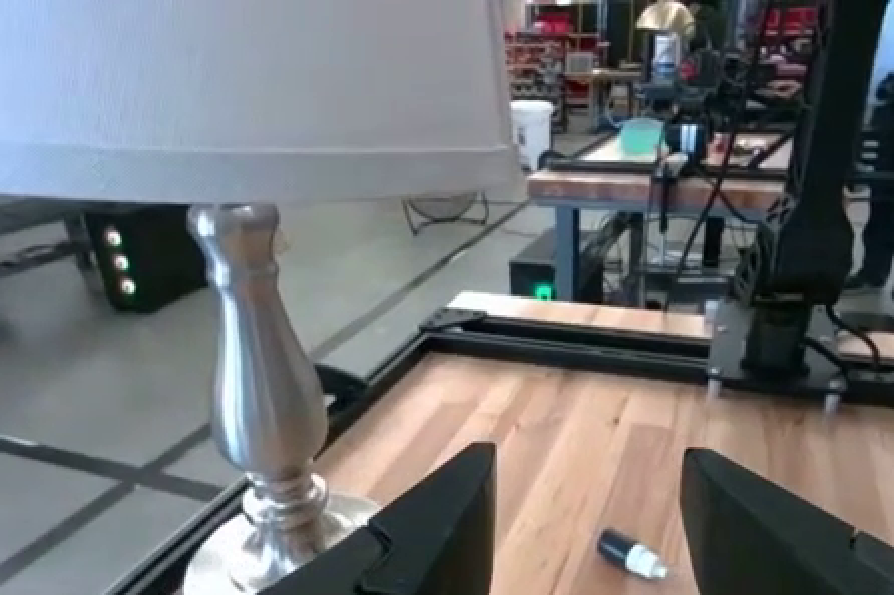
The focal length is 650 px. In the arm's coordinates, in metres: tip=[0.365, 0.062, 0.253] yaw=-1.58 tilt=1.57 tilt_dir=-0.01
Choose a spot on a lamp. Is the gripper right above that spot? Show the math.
Lamp: pixel (267, 401)
Where the gripper would land: below the picture
Error right in the picture: about -0.152 m
Error up in the picture: about 0.207 m
Picture right, in the arm's axes = (cos(yaw), sin(yaw)) = (cos(-1.58), sin(-1.58)) = (-0.009, -1.000)
Picture up, in the arm's axes = (-sin(yaw), cos(yaw)) = (1.000, -0.009)
Move = error right * picture right + error up * picture up = -0.152 * (-0.009, -1.000) + 0.207 * (1.000, -0.009) = (0.208, 0.150) m
Target = tip + move = (0.365, 0.062) + (0.208, 0.150) = (0.573, 0.212) m
Distance to move = sqrt(0.208^2 + 0.150^2) = 0.256 m
Lined up (within 0.02 m)? 0.256 >= 0.02, so no
